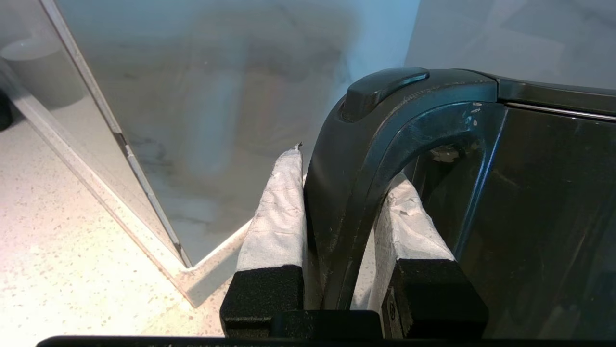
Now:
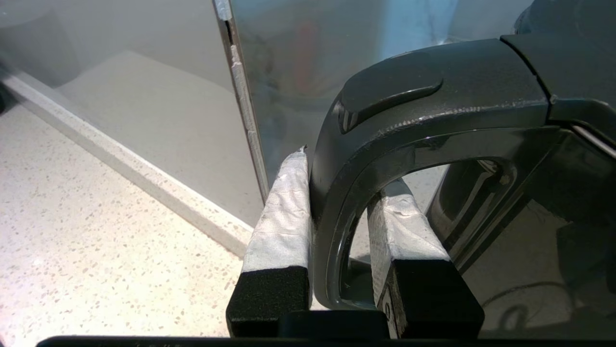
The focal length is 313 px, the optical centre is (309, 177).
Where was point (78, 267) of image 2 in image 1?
[37, 270]
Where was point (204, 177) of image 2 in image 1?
[139, 212]
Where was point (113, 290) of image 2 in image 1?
[60, 293]
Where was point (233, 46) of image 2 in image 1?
[126, 146]
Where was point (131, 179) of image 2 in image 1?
[98, 199]
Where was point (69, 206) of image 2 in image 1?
[43, 217]
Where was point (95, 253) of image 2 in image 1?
[53, 259]
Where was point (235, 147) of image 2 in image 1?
[145, 201]
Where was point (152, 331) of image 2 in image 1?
[82, 329]
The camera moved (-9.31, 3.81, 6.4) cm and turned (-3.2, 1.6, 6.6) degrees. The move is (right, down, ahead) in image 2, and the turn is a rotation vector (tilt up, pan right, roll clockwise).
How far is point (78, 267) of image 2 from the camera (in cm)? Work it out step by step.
In image 1: (37, 270)
Lens distortion: small
With the camera's turn undone = (37, 270) rotated by (3.2, -1.6, -6.6) degrees = (38, 284)
Disparity in x = 38 − 78 = -40 px
Pixels from centre = 38 − 309 = -271 px
Depth = (focal length × move right − pixels from centre × move ahead) ÷ disparity = (313 × (-9.31) − (-271) × 6.4) ÷ (-40) = (-2914.03 − (-1734.4)) ÷ (-40) = -1179.63 ÷ (-40) = 29.5 cm
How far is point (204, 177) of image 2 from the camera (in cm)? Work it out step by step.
In image 1: (139, 212)
Lens distortion: small
With the camera's turn undone = (139, 212) rotated by (3.2, -1.6, -6.6) degrees = (133, 215)
Disparity in x = 133 − 204 = -71 px
Pixels from centre = 133 − 309 = -176 px
Depth = (focal length × move right − pixels from centre × move ahead) ÷ disparity = (313 × (-9.31) − (-176) × 6.4) ÷ (-71) = (-2914.03 − (-1126.4)) ÷ (-71) = -1787.63 ÷ (-71) = 25.2 cm
